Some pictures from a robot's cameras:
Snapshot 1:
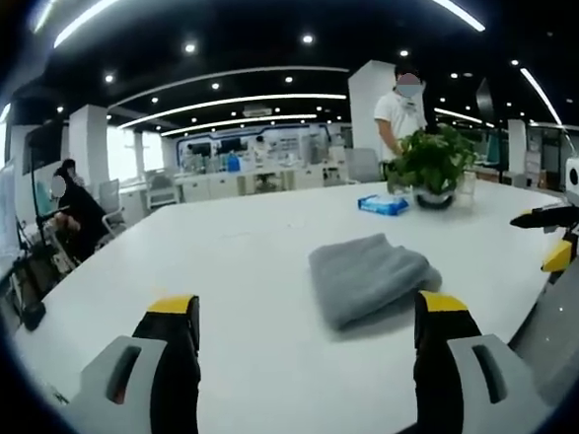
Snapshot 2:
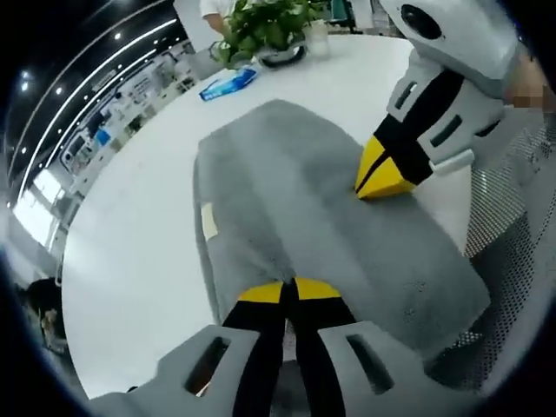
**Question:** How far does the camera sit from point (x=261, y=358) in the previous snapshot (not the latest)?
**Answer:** 203 mm

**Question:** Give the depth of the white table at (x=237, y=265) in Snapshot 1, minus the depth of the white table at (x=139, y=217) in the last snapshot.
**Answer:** 198 mm

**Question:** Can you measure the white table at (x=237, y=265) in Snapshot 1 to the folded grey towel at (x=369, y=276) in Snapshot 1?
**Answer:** 273 mm

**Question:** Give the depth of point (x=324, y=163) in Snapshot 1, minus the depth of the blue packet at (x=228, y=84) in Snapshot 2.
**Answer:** 2942 mm

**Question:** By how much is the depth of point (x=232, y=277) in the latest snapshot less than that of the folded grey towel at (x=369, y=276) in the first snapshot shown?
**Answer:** 149 mm

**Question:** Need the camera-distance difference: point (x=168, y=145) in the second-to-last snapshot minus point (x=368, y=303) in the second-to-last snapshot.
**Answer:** 5465 mm

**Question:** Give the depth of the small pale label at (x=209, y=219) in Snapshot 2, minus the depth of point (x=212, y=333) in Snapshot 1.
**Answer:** -68 mm

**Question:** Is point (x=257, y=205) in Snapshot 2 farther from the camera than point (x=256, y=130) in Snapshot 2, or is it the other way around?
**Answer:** point (x=256, y=130) in Snapshot 2

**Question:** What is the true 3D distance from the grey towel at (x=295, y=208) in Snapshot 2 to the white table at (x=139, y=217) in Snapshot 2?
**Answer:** 262 mm

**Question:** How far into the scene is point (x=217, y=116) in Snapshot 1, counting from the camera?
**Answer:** 5635 mm

